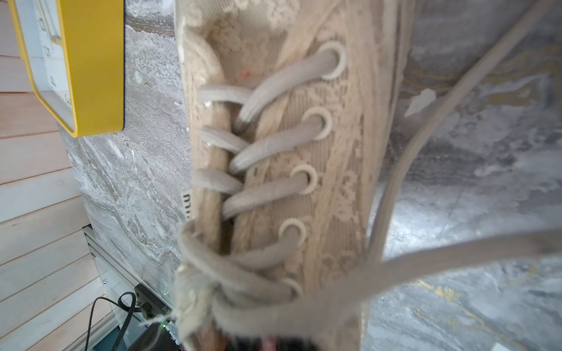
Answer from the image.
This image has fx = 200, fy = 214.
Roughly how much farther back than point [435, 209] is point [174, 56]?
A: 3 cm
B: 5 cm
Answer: B
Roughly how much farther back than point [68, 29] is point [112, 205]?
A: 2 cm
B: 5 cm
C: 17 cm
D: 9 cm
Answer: C
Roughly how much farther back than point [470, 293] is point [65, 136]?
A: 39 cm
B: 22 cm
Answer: B
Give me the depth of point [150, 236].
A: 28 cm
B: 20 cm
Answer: A
